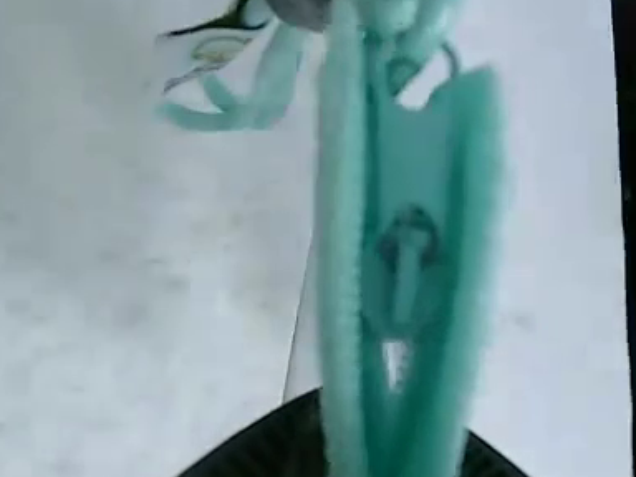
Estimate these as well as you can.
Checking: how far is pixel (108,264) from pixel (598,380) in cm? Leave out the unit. 31.7
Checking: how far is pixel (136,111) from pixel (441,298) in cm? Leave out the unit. 25.5
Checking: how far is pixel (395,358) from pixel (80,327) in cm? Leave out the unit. 23.7
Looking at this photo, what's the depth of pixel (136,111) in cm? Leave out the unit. 33.2
